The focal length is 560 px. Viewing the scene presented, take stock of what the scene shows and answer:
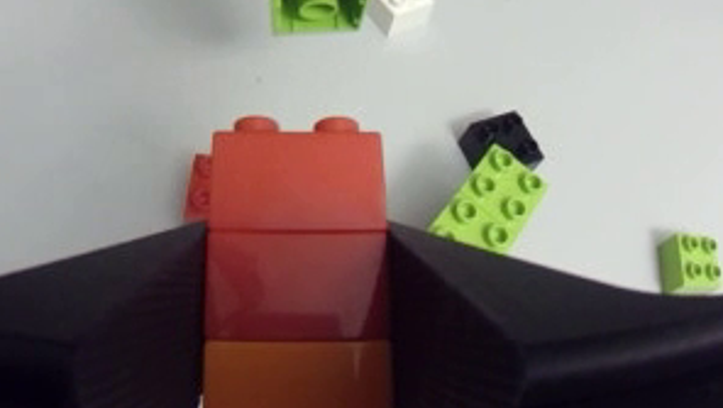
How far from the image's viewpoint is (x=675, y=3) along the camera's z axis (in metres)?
0.408

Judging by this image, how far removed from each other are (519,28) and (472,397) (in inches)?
13.03

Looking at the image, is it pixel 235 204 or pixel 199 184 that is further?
pixel 199 184

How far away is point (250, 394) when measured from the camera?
91 millimetres

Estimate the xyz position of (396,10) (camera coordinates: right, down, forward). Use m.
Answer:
(0.021, -0.109, 0.303)

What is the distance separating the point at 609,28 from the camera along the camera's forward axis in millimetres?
369

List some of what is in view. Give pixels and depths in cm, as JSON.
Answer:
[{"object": "white brick", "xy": [399, 3], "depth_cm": 30.2}, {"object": "red brick", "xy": [294, 204], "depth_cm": 10.2}]

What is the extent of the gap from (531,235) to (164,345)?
0.235 metres

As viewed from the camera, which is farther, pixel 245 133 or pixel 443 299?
pixel 245 133

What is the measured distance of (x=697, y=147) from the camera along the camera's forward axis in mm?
333

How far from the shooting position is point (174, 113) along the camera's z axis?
0.871ft

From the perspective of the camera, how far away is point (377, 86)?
299 mm

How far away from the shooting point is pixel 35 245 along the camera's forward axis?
22.0cm

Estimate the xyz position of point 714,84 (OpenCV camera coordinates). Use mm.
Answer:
(282, -78, 370)

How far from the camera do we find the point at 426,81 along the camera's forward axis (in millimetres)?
307

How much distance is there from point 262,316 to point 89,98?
0.705ft

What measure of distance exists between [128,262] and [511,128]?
9.38 inches

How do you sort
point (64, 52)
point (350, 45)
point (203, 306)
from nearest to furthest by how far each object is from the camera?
point (203, 306)
point (64, 52)
point (350, 45)
